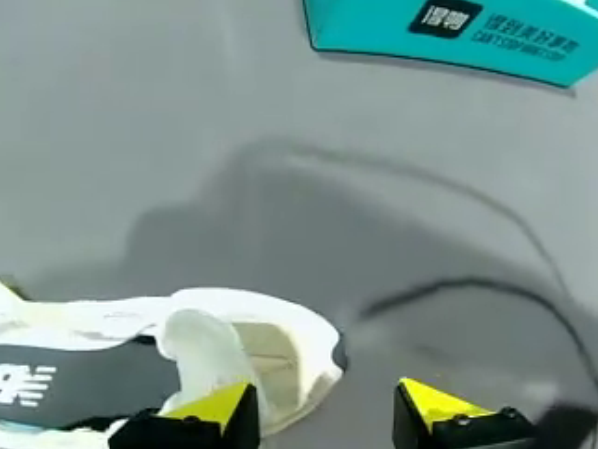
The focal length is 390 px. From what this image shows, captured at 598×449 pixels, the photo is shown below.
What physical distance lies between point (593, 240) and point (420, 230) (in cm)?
24.9

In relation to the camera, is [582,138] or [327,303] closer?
[327,303]

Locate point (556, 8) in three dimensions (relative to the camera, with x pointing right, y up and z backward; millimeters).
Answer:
(236, 208, -271)

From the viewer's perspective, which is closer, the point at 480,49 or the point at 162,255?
the point at 162,255

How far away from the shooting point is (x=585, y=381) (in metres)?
0.328

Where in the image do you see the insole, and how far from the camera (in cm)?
[51, 381], 20.8 cm

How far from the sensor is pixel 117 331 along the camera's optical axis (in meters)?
0.232

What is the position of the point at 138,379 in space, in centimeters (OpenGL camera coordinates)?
(-10.8, -10.1, -23.3)

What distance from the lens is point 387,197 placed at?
0.326 meters

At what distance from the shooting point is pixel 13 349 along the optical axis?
0.209 metres

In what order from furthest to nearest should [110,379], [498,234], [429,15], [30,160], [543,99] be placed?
[543,99] > [498,234] > [429,15] > [30,160] > [110,379]

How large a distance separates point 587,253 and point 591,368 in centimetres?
13.5

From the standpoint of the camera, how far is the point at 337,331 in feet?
0.954

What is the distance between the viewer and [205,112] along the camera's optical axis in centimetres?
31.2

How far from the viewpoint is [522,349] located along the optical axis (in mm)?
320

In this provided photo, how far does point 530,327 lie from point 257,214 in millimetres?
279

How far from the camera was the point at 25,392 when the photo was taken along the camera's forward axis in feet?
0.646

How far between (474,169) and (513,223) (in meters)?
0.067
